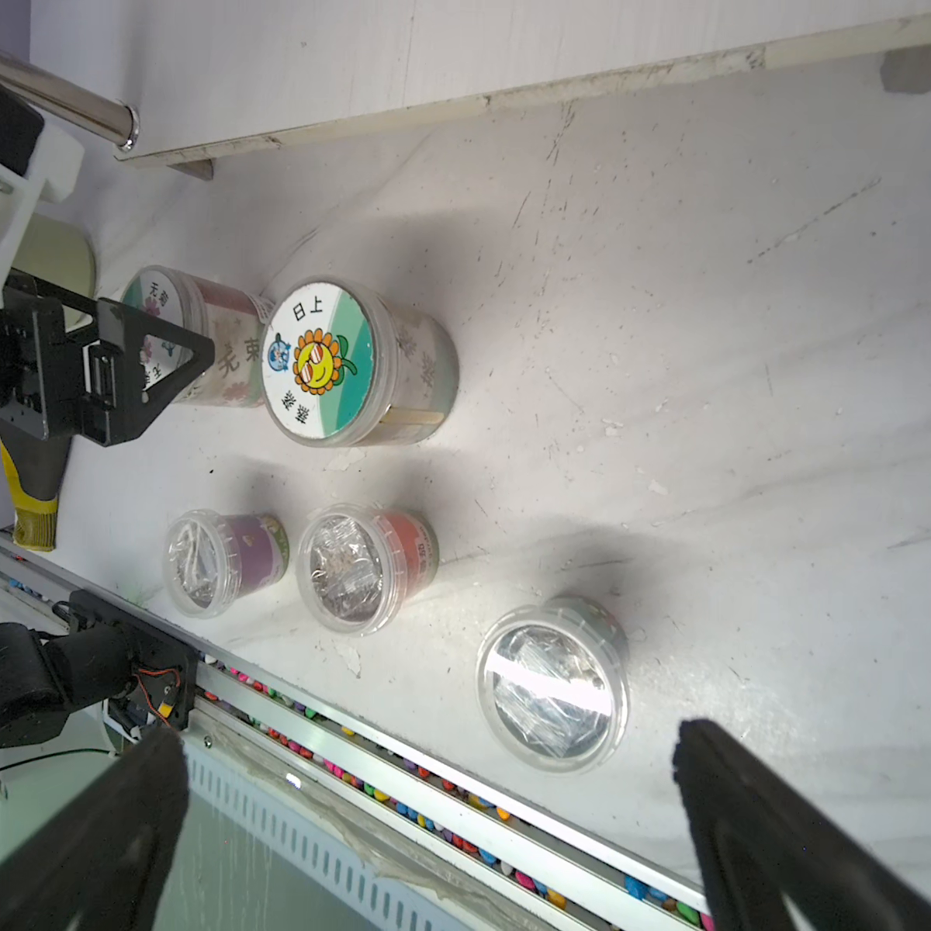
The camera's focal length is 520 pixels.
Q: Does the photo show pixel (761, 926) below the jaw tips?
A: yes
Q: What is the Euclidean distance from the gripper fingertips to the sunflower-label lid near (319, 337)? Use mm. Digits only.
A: 211
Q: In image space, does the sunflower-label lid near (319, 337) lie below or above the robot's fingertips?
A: above
